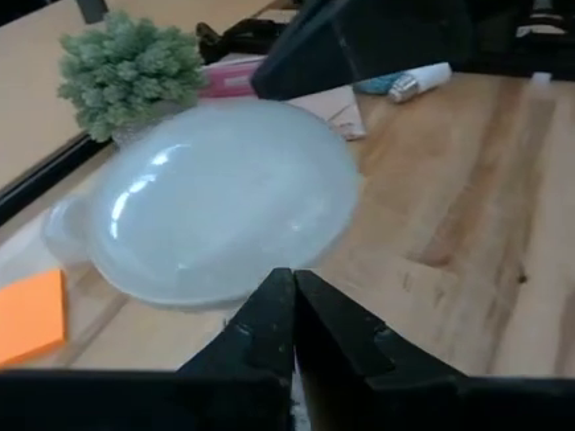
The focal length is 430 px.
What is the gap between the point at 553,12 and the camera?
506 mm

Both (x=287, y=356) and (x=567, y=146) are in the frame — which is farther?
(x=567, y=146)

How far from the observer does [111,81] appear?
38.0 centimetres

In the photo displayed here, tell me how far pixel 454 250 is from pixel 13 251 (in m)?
0.378

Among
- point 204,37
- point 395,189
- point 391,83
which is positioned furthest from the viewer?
point 204,37

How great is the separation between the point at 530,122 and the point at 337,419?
17.19 inches

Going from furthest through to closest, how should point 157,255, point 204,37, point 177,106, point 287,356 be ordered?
point 204,37, point 177,106, point 157,255, point 287,356

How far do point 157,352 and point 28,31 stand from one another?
101.9cm

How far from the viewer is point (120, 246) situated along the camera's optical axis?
5.58 inches

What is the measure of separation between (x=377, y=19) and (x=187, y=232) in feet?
0.343

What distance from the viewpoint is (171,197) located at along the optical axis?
0.485 feet

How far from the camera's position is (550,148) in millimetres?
396

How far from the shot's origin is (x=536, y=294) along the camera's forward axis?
0.290m

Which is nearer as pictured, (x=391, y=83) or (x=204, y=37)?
(x=391, y=83)

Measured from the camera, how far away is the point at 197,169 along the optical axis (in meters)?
0.151

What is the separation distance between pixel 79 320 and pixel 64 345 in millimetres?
21

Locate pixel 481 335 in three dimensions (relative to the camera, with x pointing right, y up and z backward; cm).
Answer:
(11.7, -7.3, -27.3)

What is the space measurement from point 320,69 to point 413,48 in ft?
0.124

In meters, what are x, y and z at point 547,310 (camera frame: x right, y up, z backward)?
(0.159, -0.058, -0.282)

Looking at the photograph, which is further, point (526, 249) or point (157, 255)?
point (526, 249)

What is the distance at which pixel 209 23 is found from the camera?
31.49 inches

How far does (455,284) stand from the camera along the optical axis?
301 mm

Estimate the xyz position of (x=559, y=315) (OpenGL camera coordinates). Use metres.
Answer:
(0.164, -0.061, -0.278)
